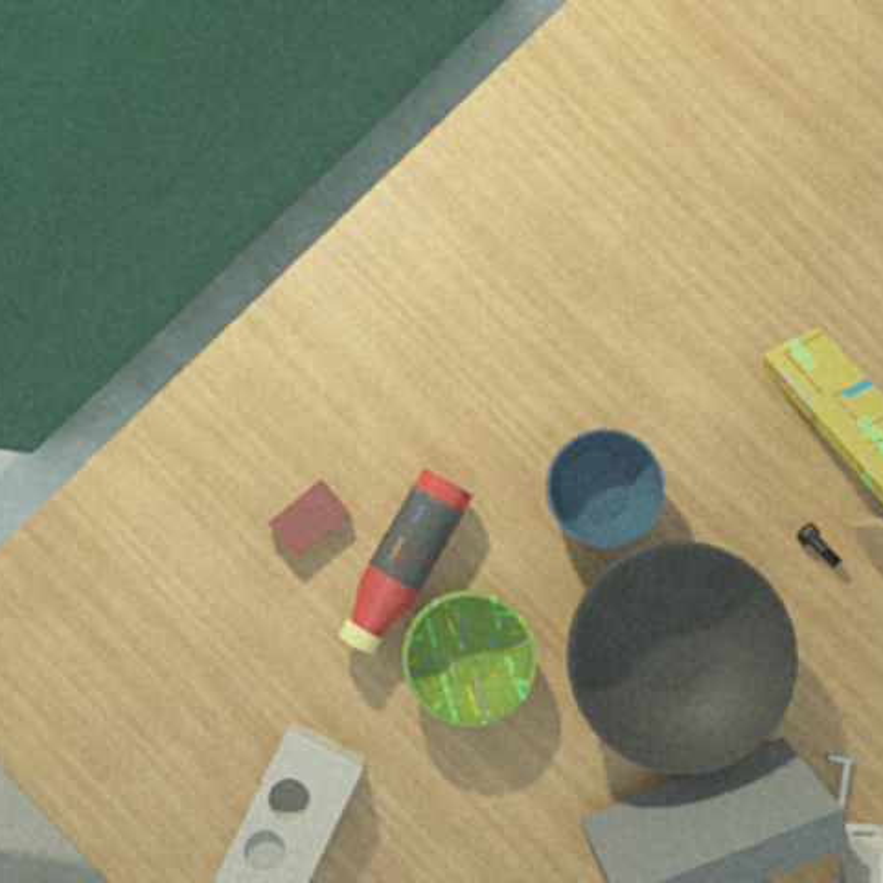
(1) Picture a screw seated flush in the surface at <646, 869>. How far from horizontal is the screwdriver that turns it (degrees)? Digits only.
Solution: 27
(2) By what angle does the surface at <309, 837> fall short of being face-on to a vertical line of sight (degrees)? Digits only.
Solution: 0
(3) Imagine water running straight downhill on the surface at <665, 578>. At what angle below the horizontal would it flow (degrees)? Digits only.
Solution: 39
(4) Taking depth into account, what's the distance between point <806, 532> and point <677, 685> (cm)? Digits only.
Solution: 15
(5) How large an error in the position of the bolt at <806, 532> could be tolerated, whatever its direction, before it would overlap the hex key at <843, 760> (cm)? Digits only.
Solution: 14
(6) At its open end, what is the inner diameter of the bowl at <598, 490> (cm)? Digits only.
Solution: 8
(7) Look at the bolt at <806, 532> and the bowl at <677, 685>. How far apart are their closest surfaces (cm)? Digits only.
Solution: 6
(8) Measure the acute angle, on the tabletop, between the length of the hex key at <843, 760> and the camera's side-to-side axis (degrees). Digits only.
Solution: 80
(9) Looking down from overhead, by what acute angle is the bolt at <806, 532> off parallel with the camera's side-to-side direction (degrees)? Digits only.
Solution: 46
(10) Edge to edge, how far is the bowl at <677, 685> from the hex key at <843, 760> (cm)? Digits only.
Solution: 8
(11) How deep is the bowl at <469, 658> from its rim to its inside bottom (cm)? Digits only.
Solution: 3
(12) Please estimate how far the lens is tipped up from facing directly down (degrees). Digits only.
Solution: 5
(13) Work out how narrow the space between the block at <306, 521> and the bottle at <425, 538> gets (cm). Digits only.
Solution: 3
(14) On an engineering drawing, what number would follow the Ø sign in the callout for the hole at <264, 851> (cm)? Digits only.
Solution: 3
